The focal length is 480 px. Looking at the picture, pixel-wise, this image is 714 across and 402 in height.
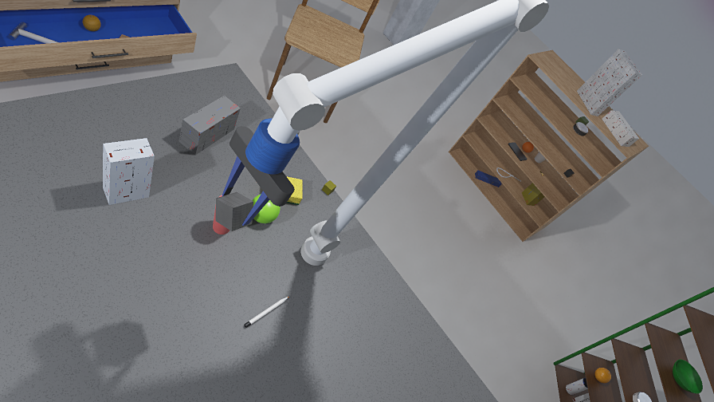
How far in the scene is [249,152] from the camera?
79.0 centimetres

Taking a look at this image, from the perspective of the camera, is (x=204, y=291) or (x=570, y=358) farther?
(x=570, y=358)

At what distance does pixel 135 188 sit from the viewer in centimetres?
118.0

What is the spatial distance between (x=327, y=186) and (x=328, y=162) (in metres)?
1.43

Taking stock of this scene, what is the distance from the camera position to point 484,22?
77.8 centimetres

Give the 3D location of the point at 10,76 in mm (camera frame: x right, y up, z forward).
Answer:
(-1667, 597, 2321)

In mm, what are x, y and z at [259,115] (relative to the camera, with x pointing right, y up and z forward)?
(-317, 278, 1564)

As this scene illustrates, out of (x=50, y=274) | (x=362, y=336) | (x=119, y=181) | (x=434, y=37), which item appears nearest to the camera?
(x=434, y=37)

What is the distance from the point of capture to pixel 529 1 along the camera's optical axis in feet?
2.57

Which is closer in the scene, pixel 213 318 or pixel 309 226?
pixel 213 318

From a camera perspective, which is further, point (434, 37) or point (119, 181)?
point (119, 181)

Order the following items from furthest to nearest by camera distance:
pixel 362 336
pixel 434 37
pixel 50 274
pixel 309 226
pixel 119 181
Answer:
1. pixel 309 226
2. pixel 362 336
3. pixel 119 181
4. pixel 50 274
5. pixel 434 37

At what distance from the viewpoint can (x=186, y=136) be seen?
4.406 ft

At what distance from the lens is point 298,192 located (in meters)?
1.40

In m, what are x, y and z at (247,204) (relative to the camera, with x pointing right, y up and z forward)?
(-0.205, -0.007, 0.904)

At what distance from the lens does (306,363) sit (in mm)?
1151

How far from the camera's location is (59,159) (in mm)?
1200

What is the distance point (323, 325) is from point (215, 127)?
24.62 inches

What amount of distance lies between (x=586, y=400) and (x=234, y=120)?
2276 mm

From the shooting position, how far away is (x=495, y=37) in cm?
83.8

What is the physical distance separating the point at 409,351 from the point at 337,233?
372mm

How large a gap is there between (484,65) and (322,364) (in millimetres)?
770

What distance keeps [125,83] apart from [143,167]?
43.6 cm
